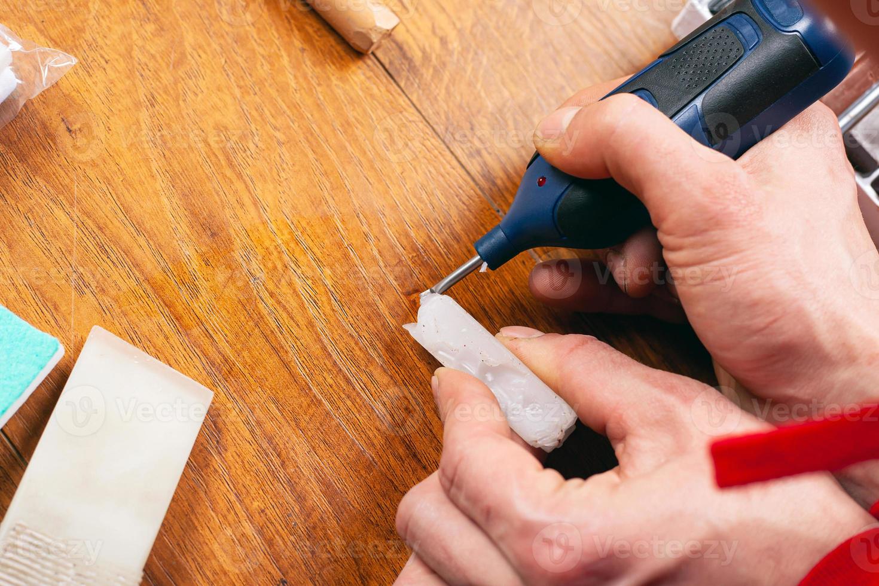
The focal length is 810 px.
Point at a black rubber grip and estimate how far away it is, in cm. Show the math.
Pixel: (689, 70)
Opposite edges: (613, 92), (738, 39)
Size in pixels = sqrt((738 - 613)^2 + (92 - 39)^2) = 136 px
True size ≈ 3.5 cm
Depth = focal length * true size / size in pixels = 810 * 3.5 / 136 = 20.8 cm
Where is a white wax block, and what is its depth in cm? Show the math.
Pixel: (494, 372)
Opposite edges: (422, 305), (566, 436)
Size in pixels = sqrt((566 - 422)^2 + (436 - 305)^2) = 195 px
True size ≈ 5.3 cm
Depth = focal length * true size / size in pixels = 810 * 5.3 / 195 = 22.0 cm
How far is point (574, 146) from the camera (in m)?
0.205
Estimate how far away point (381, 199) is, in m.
0.242
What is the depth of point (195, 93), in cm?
23.9
